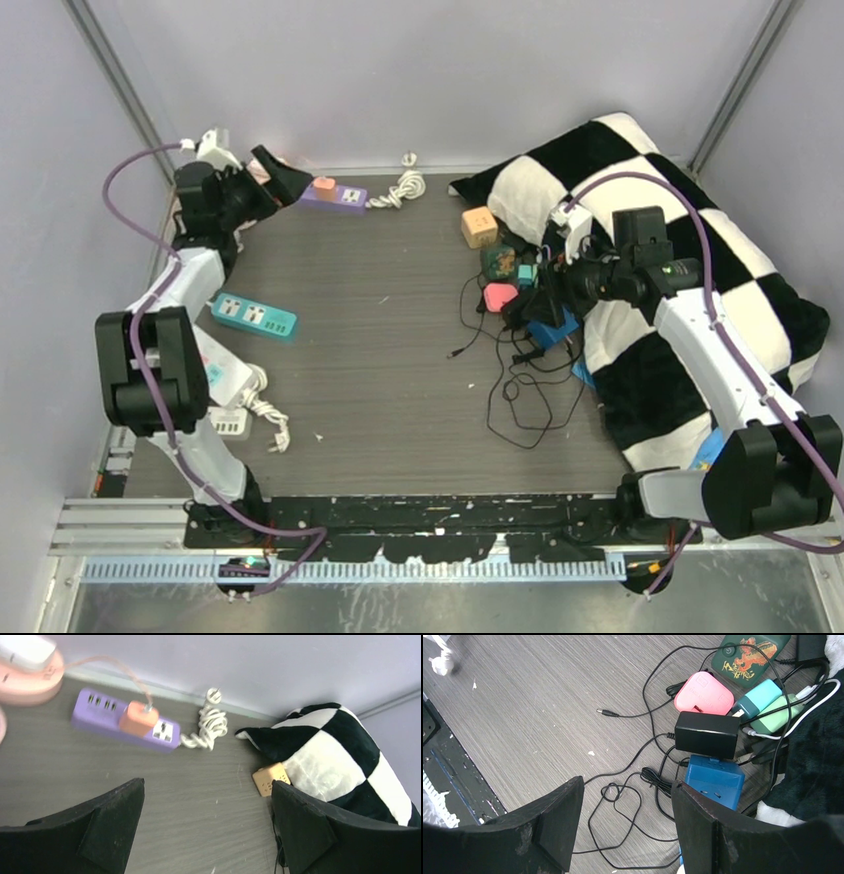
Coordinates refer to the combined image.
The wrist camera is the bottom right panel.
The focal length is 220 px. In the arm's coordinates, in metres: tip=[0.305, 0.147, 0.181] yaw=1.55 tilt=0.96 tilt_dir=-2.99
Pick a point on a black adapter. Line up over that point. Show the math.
Black adapter: at (707, 735)
Spot straight below the gripper: (654, 777)
Gap right in the image: about 0.065 m
Gap up in the image: about 0.049 m
Image right, in the arm's axes = (cos(yaw), sin(yaw)) = (cos(1.55), sin(1.55)) = (0.021, 1.000)
Image up, in the arm's axes = (-sin(yaw), cos(yaw)) = (-1.000, 0.021)
Move = gap right * image right + gap up * image up = 0.065 * (0.021, 1.000) + 0.049 * (-1.000, 0.021) = (-0.048, 0.066) m
Target = tip + move = (0.305, 0.147) + (-0.048, 0.066) = (0.257, 0.213) m
Length of the move = sqrt((-0.048)^2 + 0.066^2) = 0.082 m
Lined up already (within 0.02 m)? 0.082 >= 0.02, so no
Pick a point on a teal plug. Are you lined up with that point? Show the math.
Teal plug: at (756, 696)
Spot straight below the gripper: (654, 777)
Gap right in the image: about 0.121 m
Gap up in the image: about 0.094 m
Image right, in the arm's axes = (cos(yaw), sin(yaw)) = (cos(1.55), sin(1.55)) = (0.021, 1.000)
Image up, in the arm's axes = (-sin(yaw), cos(yaw)) = (-1.000, 0.021)
Move = gap right * image right + gap up * image up = 0.121 * (0.021, 1.000) + 0.094 * (-1.000, 0.021) = (-0.091, 0.123) m
Target = tip + move = (0.305, 0.147) + (-0.091, 0.123) = (0.214, 0.270) m
Length of the move = sqrt((-0.091)^2 + 0.123^2) = 0.153 m
Lined up (within 0.02 m)? 0.153 >= 0.02, so no
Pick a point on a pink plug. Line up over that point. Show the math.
Pink plug: at (703, 694)
Spot straight below the gripper: (654, 777)
Gap right in the image: about 0.065 m
Gap up in the image: about 0.105 m
Image right, in the arm's axes = (cos(yaw), sin(yaw)) = (cos(1.55), sin(1.55)) = (0.021, 1.000)
Image up, in the arm's axes = (-sin(yaw), cos(yaw)) = (-1.000, 0.021)
Move = gap right * image right + gap up * image up = 0.065 * (0.021, 1.000) + 0.105 * (-1.000, 0.021) = (-0.104, 0.067) m
Target = tip + move = (0.305, 0.147) + (-0.104, 0.067) = (0.201, 0.214) m
Length of the move = sqrt((-0.104)^2 + 0.067^2) = 0.124 m
Lined up already (within 0.02 m)? 0.124 >= 0.02, so no
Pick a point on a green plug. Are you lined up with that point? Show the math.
Green plug: at (774, 716)
Spot straight below the gripper: (654, 777)
Gap right in the image: about 0.137 m
Gap up in the image: about 0.069 m
Image right, in the arm's axes = (cos(yaw), sin(yaw)) = (cos(1.55), sin(1.55)) = (0.021, 1.000)
Image up, in the arm's axes = (-sin(yaw), cos(yaw)) = (-1.000, 0.021)
Move = gap right * image right + gap up * image up = 0.137 * (0.021, 1.000) + 0.069 * (-1.000, 0.021) = (-0.066, 0.138) m
Target = tip + move = (0.305, 0.147) + (-0.066, 0.138) = (0.239, 0.285) m
Length of the move = sqrt((-0.066)^2 + 0.138^2) = 0.153 m
Lined up (within 0.02 m)? 0.153 >= 0.02, so no
